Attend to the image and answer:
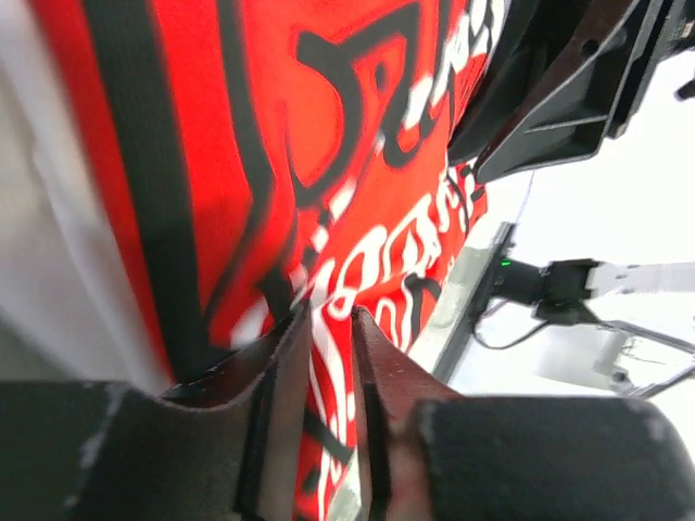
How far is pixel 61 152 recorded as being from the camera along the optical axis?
74mm

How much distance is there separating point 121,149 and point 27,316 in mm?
35

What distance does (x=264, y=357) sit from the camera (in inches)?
3.75

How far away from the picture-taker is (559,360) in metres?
1.11

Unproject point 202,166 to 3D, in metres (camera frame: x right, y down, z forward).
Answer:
(-0.031, -0.021, 0.092)

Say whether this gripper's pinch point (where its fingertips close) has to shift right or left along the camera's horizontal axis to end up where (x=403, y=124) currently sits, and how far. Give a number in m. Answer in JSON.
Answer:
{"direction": "right", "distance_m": 0.026}

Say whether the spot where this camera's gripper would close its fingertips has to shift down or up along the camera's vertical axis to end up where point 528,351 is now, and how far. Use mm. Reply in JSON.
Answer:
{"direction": "down", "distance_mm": 226}

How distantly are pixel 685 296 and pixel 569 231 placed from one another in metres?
0.42

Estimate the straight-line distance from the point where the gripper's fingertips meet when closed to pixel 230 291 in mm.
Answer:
45

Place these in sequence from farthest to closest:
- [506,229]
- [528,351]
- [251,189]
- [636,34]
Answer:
[528,351] → [506,229] → [636,34] → [251,189]

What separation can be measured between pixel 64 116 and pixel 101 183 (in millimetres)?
13

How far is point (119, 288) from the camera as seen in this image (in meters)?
0.09

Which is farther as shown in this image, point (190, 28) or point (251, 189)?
point (251, 189)

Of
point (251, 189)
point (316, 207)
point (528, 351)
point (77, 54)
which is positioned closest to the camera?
point (77, 54)

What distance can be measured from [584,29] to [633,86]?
52mm

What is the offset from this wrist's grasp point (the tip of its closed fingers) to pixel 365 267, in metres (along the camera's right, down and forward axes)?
(0.014, -0.016, 0.024)

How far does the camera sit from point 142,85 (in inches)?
3.03

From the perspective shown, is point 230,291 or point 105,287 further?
point 230,291

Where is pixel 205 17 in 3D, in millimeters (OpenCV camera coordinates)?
(-27, -48, 81)

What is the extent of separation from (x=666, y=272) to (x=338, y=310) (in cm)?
48.1

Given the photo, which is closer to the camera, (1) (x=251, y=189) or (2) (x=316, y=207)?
(1) (x=251, y=189)

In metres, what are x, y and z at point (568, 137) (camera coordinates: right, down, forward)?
(0.129, -0.073, 0.245)

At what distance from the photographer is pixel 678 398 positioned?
844mm

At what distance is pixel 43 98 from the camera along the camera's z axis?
69 mm

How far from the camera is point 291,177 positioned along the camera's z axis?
0.11 meters

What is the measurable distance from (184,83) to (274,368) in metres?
0.06

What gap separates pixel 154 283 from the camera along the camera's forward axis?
0.10m
